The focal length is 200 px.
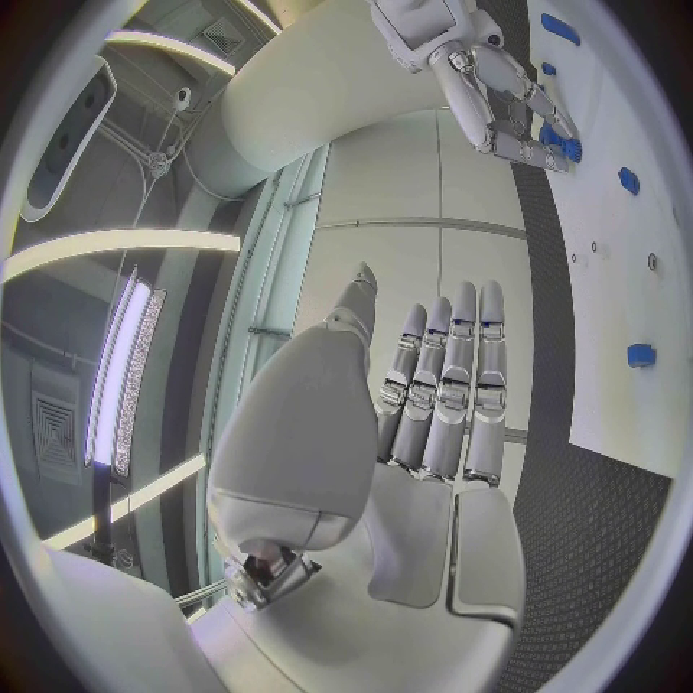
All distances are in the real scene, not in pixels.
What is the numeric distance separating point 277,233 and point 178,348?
1410 millimetres

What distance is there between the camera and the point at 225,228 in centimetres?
157.9

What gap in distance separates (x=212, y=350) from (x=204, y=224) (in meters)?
1.002

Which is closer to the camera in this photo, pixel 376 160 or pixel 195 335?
pixel 376 160

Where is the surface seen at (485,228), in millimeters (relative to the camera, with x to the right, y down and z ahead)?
(734, -527, 828)

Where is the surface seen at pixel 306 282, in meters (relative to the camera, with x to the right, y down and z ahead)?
(-0.295, -0.368, 1.267)

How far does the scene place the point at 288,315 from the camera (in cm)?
172.1

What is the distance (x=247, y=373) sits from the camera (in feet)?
5.844

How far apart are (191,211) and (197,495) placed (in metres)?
2.104

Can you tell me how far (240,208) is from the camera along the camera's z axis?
1.666 metres

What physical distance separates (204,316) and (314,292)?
110.7 centimetres

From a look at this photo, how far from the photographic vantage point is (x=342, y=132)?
1137 millimetres

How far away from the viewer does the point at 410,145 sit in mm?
1048

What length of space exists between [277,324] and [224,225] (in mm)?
1007

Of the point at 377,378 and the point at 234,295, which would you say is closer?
the point at 377,378

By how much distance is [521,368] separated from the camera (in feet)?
2.374

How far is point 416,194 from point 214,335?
172.4 cm

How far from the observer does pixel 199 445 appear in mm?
1278

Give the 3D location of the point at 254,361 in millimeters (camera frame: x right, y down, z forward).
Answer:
(-973, 94, 1840)

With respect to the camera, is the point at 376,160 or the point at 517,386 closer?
the point at 517,386

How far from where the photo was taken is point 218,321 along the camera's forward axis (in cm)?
140.6

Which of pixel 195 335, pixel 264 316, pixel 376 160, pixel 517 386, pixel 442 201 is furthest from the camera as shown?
pixel 264 316

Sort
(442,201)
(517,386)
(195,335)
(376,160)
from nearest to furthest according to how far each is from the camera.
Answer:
(517,386) → (442,201) → (376,160) → (195,335)
